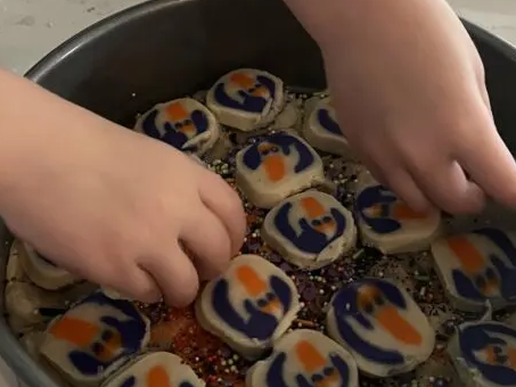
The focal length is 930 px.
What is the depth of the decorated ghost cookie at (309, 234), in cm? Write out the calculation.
Endpoints: (278, 254), (344, 206)
True size: about 4.7 cm
Size in pixels = sqrt((344 - 278)^2 + (254 - 206)^2) = 82 px
Distance = focal length * true size / size in pixels = 930 * 4.7 / 82 = 53.3 cm
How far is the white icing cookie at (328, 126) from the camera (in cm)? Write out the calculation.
Endpoints: (313, 96), (339, 155)
True size: about 4.2 cm
Size in pixels = sqrt((339 - 313)^2 + (155 - 96)^2) = 64 px
Distance = focal length * true size / size in pixels = 930 * 4.2 / 64 = 61.0 cm
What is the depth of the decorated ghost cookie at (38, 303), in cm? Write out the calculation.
Endpoints: (3, 304), (65, 304)
True size: about 3.4 cm
Size in pixels = 65 - 3 = 62 px
Distance = focal length * true size / size in pixels = 930 * 3.4 / 62 = 51.0 cm
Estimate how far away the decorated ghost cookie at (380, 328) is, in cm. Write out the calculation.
Endpoints: (344, 285), (416, 368)
True size: about 5.8 cm
Size in pixels = sqrt((416 - 344)^2 + (368 - 285)^2) = 110 px
Distance = focal length * true size / size in pixels = 930 * 5.8 / 110 = 49.0 cm
